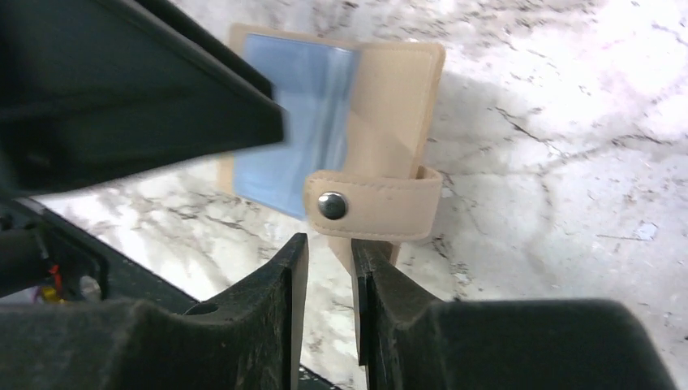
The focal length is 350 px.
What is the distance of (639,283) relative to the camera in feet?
0.49

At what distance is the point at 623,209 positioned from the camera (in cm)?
14.6

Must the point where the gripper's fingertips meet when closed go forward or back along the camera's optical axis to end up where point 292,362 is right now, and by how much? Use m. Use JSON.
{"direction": "back", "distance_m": 0.050}

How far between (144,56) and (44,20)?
0.02m

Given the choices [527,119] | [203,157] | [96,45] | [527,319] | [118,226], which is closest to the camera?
[527,319]

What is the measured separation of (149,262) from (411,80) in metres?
0.28

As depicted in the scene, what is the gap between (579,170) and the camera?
0.15m

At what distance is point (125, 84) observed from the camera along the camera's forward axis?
0.10m

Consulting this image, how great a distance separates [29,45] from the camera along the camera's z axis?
0.09 meters

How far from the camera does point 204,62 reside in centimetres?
10.7

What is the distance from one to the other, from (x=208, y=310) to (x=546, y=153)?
0.15m

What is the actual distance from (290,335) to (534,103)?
137mm

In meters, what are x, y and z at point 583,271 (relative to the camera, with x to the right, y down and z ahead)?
(0.107, 0.034, 0.157)

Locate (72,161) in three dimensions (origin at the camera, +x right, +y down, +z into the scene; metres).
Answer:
(-0.080, -0.011, 0.102)

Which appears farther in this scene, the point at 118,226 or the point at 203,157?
the point at 118,226

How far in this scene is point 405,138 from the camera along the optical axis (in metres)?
0.14

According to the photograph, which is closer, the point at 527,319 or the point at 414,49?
the point at 527,319

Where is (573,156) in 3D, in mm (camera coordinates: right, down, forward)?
(97, -18, 150)

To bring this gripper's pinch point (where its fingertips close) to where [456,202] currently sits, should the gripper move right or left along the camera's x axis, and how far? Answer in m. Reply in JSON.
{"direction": "right", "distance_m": 0.062}

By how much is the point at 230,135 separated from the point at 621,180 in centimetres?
15.6

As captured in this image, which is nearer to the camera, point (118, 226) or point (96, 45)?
point (96, 45)

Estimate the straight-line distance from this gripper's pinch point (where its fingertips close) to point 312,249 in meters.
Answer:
0.07

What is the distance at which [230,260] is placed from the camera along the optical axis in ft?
0.84

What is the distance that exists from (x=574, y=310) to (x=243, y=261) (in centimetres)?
23.9

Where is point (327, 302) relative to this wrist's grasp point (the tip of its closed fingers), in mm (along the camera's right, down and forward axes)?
(-6, 49, 76)

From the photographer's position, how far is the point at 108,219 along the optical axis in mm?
314

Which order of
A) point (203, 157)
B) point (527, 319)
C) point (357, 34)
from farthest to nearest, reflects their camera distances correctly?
point (357, 34), point (203, 157), point (527, 319)
